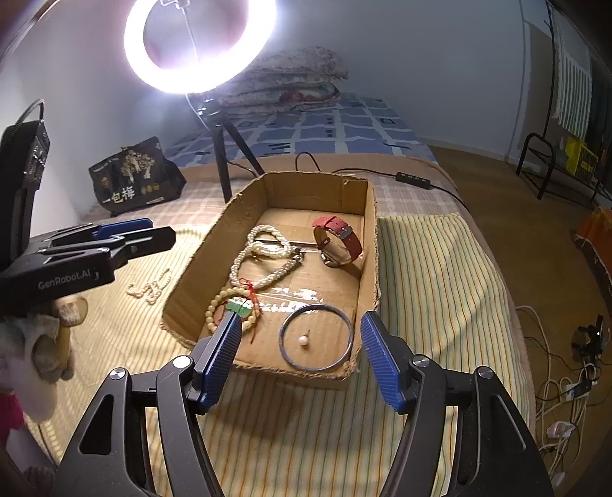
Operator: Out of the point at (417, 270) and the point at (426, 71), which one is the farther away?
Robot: the point at (426, 71)
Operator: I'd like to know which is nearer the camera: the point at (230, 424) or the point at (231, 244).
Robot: the point at (230, 424)
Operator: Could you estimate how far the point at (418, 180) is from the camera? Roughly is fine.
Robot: 15 inches
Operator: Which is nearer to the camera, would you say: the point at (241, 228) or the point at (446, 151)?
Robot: the point at (241, 228)
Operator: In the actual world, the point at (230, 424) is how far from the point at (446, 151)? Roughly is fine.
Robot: 72 inches
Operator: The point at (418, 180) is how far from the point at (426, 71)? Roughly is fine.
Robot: 53 inches
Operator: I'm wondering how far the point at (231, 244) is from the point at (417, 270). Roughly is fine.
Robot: 9 inches
